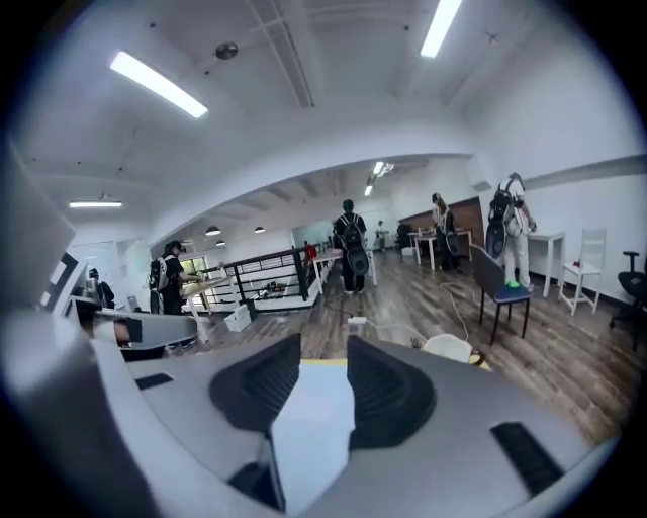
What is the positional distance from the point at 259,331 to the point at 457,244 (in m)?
3.97

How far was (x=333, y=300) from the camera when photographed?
8.647ft

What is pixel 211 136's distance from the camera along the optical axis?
87.21 inches

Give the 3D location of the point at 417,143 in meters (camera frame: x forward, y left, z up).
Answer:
(1.941, -1.505, 1.928)

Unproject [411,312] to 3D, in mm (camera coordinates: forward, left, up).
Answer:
(1742, -1095, -670)

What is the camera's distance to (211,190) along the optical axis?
98.35 inches

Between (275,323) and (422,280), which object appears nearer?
(275,323)

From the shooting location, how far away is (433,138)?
187.7cm

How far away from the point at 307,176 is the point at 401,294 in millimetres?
2507

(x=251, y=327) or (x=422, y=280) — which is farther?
(x=422, y=280)

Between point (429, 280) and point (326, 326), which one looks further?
point (429, 280)

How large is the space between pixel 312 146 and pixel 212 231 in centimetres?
428.0

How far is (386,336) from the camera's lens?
1413 millimetres

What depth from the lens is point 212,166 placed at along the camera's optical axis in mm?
2412

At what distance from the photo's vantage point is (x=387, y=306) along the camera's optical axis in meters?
2.06

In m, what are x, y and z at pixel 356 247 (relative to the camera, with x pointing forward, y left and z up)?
(2.467, -0.498, 0.200)

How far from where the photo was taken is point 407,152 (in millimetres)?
1992

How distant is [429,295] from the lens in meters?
2.03

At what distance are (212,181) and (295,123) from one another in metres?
1.96

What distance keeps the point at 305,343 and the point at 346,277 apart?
1544mm

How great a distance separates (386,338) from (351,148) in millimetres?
2680
